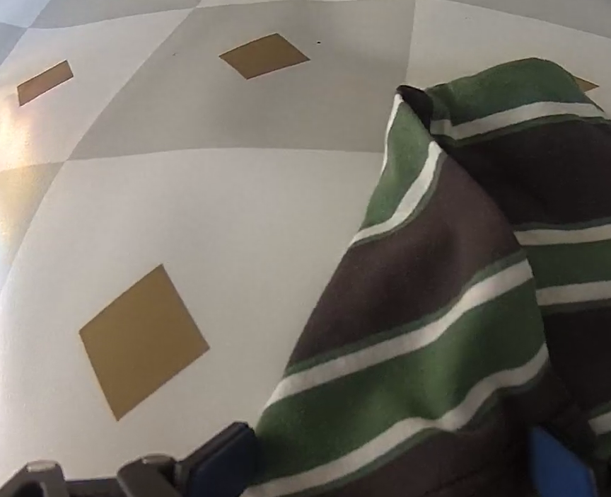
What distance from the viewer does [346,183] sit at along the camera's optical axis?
0.718 feet

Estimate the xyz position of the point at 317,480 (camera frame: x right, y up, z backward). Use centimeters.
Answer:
(0.2, -6.3, -13.4)

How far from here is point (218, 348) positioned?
0.183 meters

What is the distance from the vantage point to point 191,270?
204mm

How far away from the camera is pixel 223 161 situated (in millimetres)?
237

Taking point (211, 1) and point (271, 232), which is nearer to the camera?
point (271, 232)

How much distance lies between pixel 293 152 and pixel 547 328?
0.434ft

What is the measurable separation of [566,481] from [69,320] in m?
0.186

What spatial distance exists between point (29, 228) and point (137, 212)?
6.3 centimetres

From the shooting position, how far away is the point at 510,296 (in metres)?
0.141

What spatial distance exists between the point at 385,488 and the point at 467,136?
0.465 feet

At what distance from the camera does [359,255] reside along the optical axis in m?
0.176

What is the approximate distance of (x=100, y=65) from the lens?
1.116 feet

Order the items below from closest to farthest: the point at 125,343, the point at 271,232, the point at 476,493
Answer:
the point at 476,493 < the point at 125,343 < the point at 271,232

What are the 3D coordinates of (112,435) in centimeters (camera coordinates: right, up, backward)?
(-7.0, -6.3, -16.9)

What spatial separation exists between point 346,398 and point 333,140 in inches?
5.14

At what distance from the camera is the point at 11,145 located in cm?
29.3

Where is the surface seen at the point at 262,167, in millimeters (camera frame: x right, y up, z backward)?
(-19, 36, -231)

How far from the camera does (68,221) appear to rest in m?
0.232

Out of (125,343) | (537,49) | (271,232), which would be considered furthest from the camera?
(537,49)

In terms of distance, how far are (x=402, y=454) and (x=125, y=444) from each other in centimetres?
9.7

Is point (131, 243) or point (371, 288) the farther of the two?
point (131, 243)

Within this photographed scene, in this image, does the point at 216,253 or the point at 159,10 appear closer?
the point at 216,253
